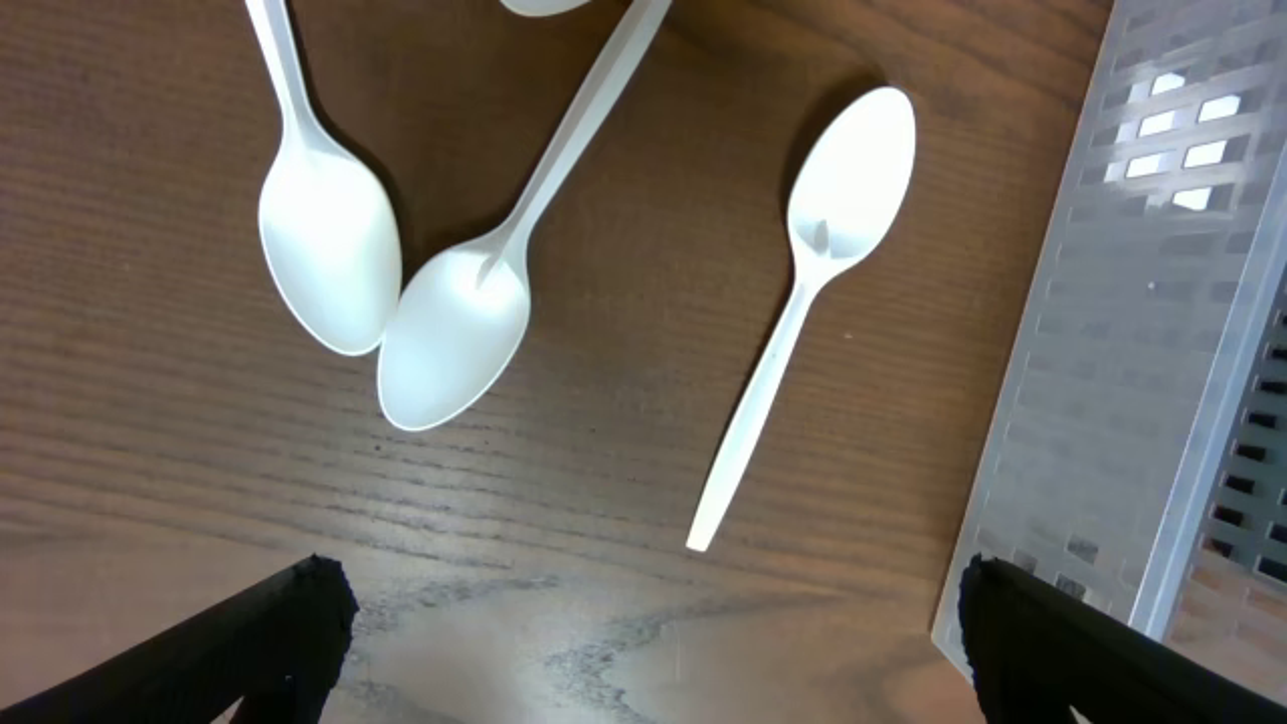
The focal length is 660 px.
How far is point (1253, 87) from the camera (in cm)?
17.7
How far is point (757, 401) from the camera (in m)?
0.23
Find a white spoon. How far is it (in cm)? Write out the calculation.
Pixel: (855, 173)
Opposite edges: (714, 460), (898, 92)
Apparent span = sqrt((898 - 714)^2 + (460 - 92)^2) = 411 px
Real span: about 13.8 cm
Depth = focal length * real span / apparent span = 660 * 13.8 / 411 = 22.2 cm
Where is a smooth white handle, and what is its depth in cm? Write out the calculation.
Pixel: (767, 381)
Opposite edges: (694, 547), (805, 286)
Apparent span = sqrt((805 - 694)^2 + (547 - 286)^2) = 284 px
Real span: about 10.1 cm
Depth = focal length * real span / apparent span = 660 * 10.1 / 284 = 23.5 cm
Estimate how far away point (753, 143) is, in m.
0.22
